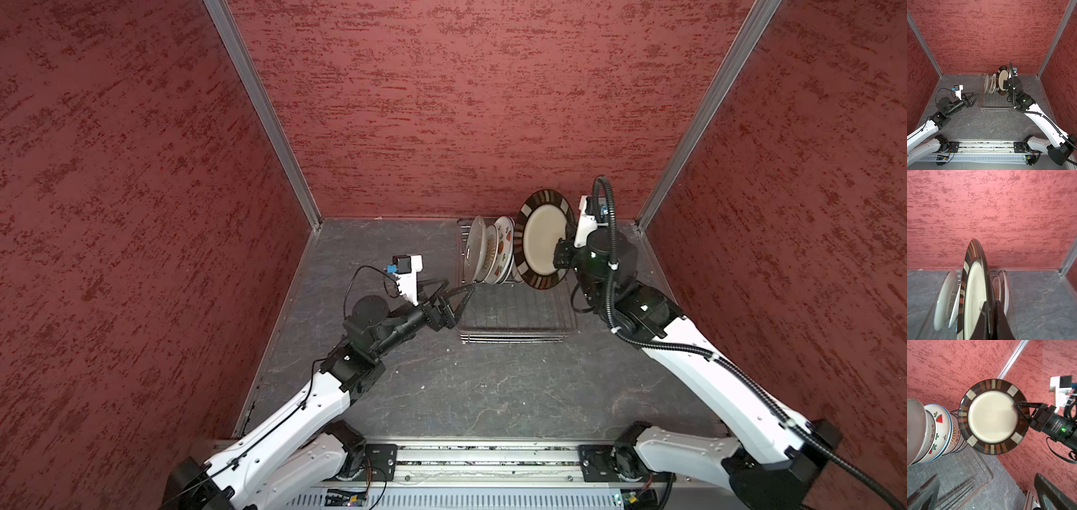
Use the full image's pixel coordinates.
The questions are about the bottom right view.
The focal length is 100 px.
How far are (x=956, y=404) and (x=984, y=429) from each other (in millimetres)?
490

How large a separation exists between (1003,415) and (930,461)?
0.348 meters

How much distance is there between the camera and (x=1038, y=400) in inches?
27.53

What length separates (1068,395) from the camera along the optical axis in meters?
0.256

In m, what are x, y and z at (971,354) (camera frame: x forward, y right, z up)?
(0.526, -0.117, 0.369)

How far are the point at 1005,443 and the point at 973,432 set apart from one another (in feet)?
0.349

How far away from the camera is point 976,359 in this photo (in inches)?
22.37

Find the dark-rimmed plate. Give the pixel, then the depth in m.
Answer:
[993,416], 0.312 m

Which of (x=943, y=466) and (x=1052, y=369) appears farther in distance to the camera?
(x=1052, y=369)

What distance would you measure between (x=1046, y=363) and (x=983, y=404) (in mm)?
637

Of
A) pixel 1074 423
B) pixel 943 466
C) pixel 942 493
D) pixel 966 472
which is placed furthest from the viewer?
pixel 966 472

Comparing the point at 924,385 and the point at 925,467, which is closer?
the point at 925,467

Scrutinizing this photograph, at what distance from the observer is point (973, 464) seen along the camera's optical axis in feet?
1.767

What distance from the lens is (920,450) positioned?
0.240m

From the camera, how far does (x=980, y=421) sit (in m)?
0.313

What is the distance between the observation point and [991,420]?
1.021 feet

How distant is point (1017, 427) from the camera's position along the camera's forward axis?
30.0cm

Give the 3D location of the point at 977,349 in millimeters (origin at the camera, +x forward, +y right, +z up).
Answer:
(533, -81, 399)
